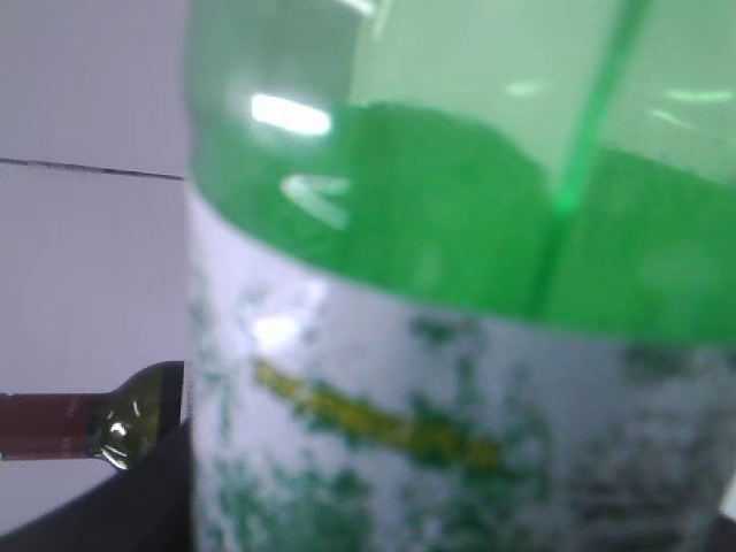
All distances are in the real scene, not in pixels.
[INFO] measured distance pixel <175, 301> to pixel <121, 85>: 15.3 cm
[INFO] lens-to-pixel <121, 85> distance: 35.9 cm
[INFO] depth to pixel <66, 357>: 40.8 cm
[INFO] pixel <31, 477> camera range: 43.3 cm
[INFO] depth of pixel <175, 301>: 41.7 cm
[INFO] pixel <68, 349> distance from viewpoint: 40.7 cm
[INFO] pixel <130, 501> depth (from camera): 7.1 cm
[INFO] pixel <13, 211> distance from viewpoint: 36.6 cm
